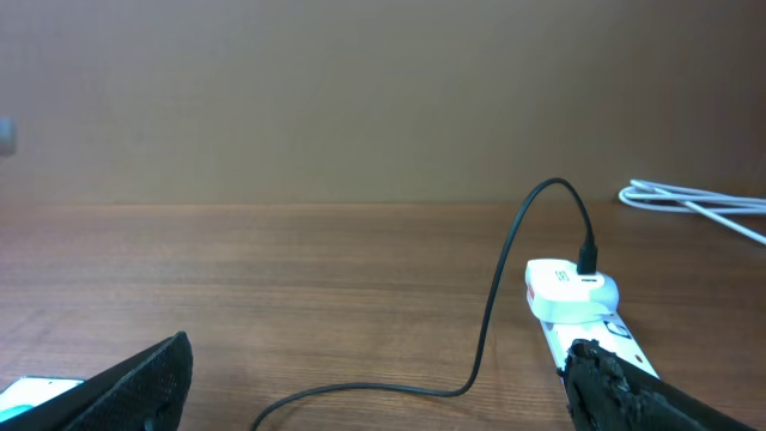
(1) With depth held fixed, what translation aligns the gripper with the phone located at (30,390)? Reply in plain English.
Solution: The move is 11 inches left and 8 inches down.
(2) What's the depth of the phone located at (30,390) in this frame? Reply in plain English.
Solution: The camera is 12 inches from the phone located at (30,390).
